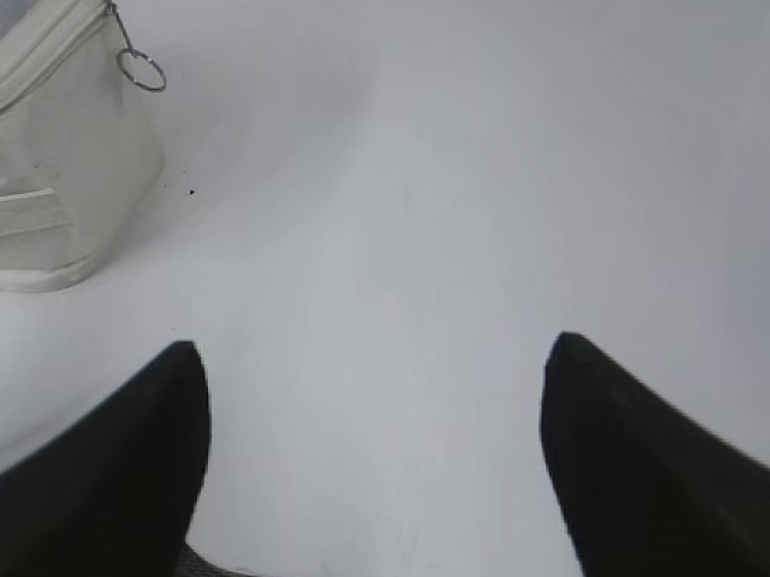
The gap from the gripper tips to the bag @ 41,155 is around 26.7 cm.
